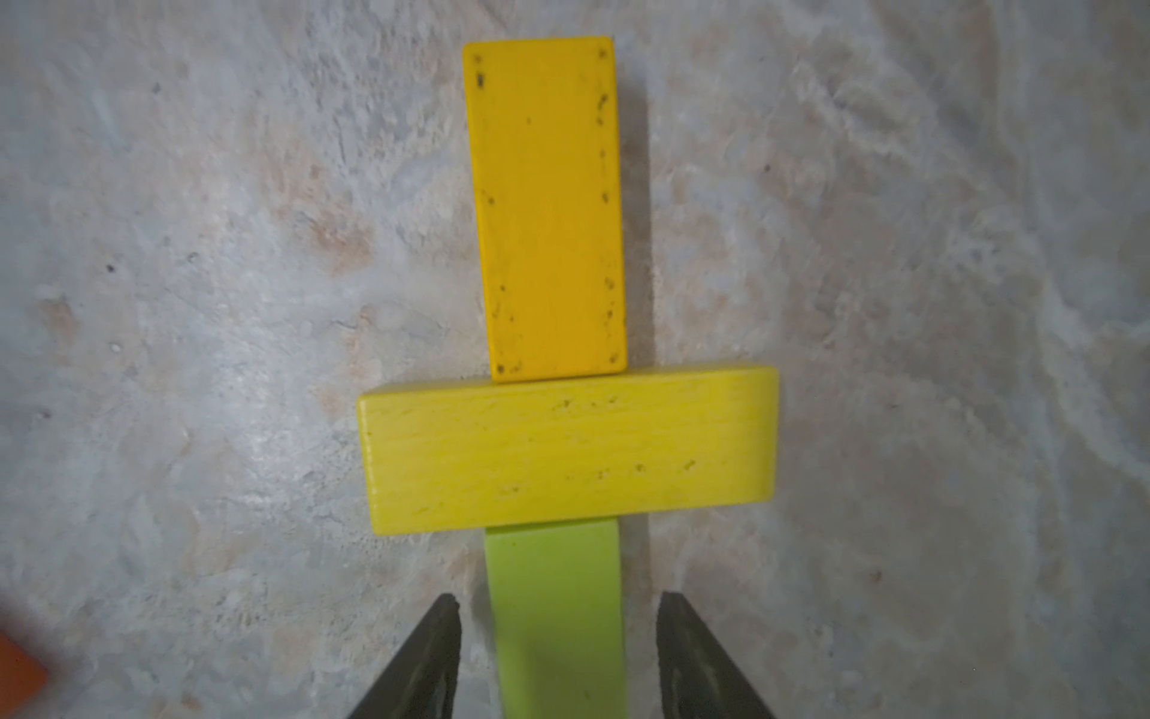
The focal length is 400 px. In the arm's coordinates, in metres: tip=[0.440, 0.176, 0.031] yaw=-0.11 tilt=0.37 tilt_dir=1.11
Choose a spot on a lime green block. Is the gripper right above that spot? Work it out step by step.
Lime green block: at (557, 622)
Where the gripper would land: (560, 611)
Gap right in the picture: about -0.001 m
Gap up in the picture: about -0.002 m
Picture right, in the arm's axes = (cos(yaw), sin(yaw)) = (cos(-0.11), sin(-0.11)) = (0.994, -0.110)
Picture up, in the arm's axes = (-sin(yaw), cos(yaw)) = (0.110, 0.994)
Move = gap right * picture right + gap up * picture up = -0.001 * (0.994, -0.110) + (-0.002) * (0.110, 0.994) = (-0.001, -0.002) m
Goal = tip + move = (0.440, 0.176) + (-0.001, -0.002) = (0.439, 0.174) m
Distance to move = sqrt((-0.001)^2 + (-0.002)^2) = 0.002 m
Lined up (within 0.02 m)? 0.002 < 0.02, so yes
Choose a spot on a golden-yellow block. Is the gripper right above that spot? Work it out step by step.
Golden-yellow block: at (547, 205)
Where the gripper would land: (560, 611)
Gap right in the picture: about -0.003 m
Gap up in the picture: about 0.085 m
Picture right, in the arm's axes = (cos(yaw), sin(yaw)) = (cos(-0.11), sin(-0.11)) = (0.994, -0.110)
Picture up, in the arm's axes = (-sin(yaw), cos(yaw)) = (0.110, 0.994)
Move = gap right * picture right + gap up * picture up = -0.003 * (0.994, -0.110) + 0.085 * (0.110, 0.994) = (0.006, 0.085) m
Goal = tip + move = (0.440, 0.176) + (0.006, 0.085) = (0.446, 0.261) m
Distance to move = sqrt(0.006^2 + 0.085^2) = 0.085 m
Lined up (within 0.02 m)? 0.085 >= 0.02, so no
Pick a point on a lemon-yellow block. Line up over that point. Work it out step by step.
Lemon-yellow block: at (569, 448)
Where the gripper would land: (560, 611)
Gap right in the picture: about 0.002 m
Gap up in the picture: about 0.036 m
Picture right, in the arm's axes = (cos(yaw), sin(yaw)) = (cos(-0.11), sin(-0.11)) = (0.994, -0.110)
Picture up, in the arm's axes = (-sin(yaw), cos(yaw)) = (0.110, 0.994)
Move = gap right * picture right + gap up * picture up = 0.002 * (0.994, -0.110) + 0.036 * (0.110, 0.994) = (0.006, 0.036) m
Goal = tip + move = (0.440, 0.176) + (0.006, 0.036) = (0.446, 0.212) m
Distance to move = sqrt(0.006^2 + 0.036^2) = 0.036 m
Lined up before the move (within 0.02 m)? 0.036 >= 0.02, so no
